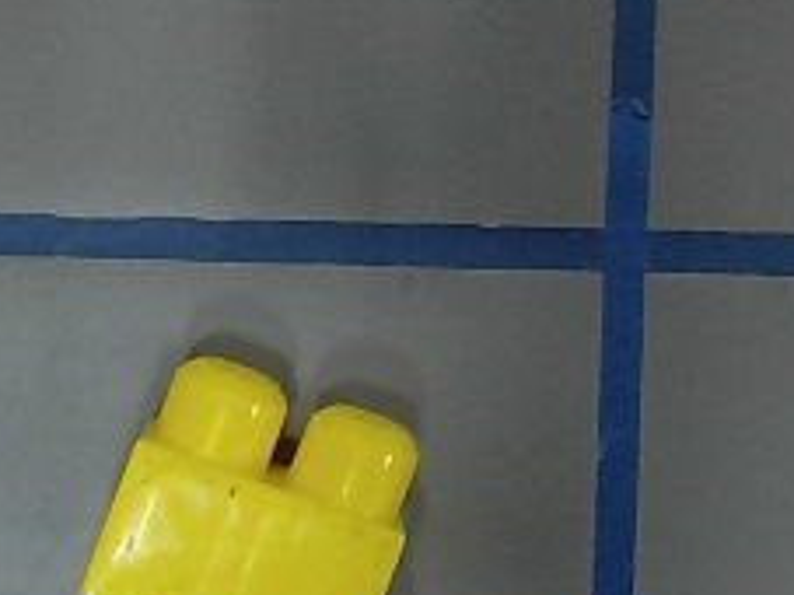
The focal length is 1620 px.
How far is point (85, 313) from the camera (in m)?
0.377
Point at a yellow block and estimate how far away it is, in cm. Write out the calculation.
Location: (232, 547)
Opposite edges: (128, 469), (394, 566)
Apparent span = sqrt((394 - 128)^2 + (566 - 469)^2) = 283 px
Actual span: about 6.2 cm
Distance = focal length * actual span / apparent span = 1620 * 6.2 / 283 = 35.5 cm
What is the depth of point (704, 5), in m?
0.380
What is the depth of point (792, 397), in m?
0.391
